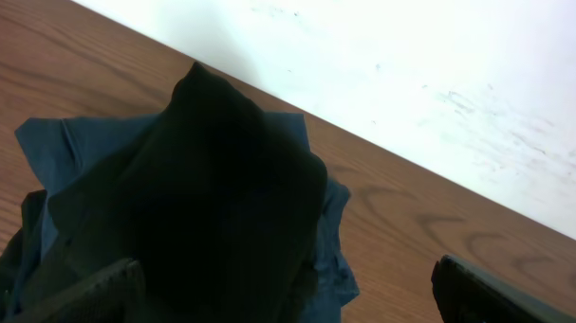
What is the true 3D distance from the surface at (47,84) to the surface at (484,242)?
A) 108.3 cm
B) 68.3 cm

B)

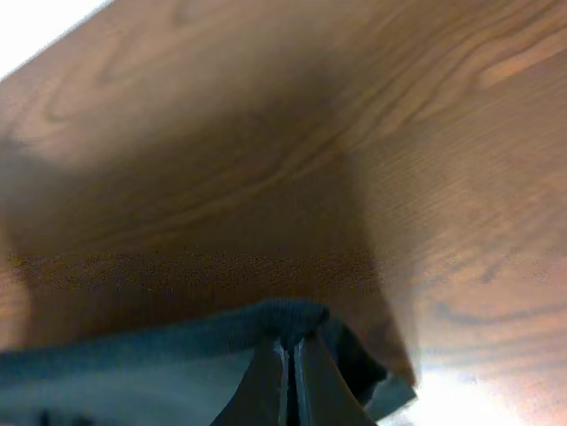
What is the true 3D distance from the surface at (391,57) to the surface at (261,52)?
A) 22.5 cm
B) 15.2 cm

B)

